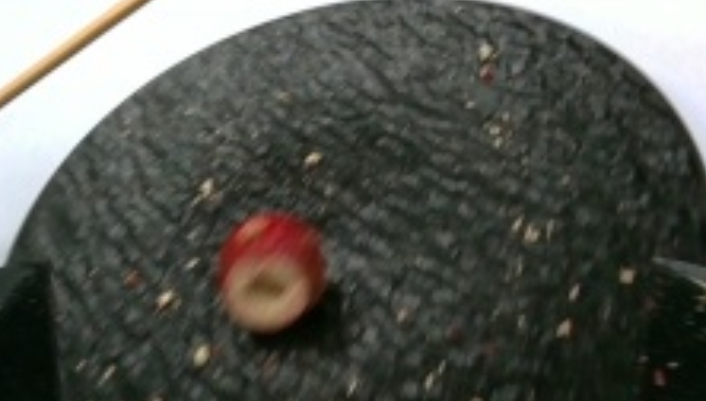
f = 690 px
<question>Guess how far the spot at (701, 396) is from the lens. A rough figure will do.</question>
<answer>Around 84 mm.</answer>
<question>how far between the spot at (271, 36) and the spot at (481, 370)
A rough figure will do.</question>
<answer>Around 160 mm.</answer>
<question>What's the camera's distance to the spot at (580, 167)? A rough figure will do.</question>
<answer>Around 203 mm.</answer>
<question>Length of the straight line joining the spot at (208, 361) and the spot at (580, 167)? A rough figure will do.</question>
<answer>Around 119 mm.</answer>
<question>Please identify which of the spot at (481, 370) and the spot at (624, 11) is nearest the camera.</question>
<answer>The spot at (481, 370).</answer>
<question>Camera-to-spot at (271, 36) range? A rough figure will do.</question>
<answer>Around 273 mm.</answer>
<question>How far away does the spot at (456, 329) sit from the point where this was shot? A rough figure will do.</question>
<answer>Around 182 mm.</answer>
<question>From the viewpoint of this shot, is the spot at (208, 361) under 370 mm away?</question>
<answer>Yes.</answer>
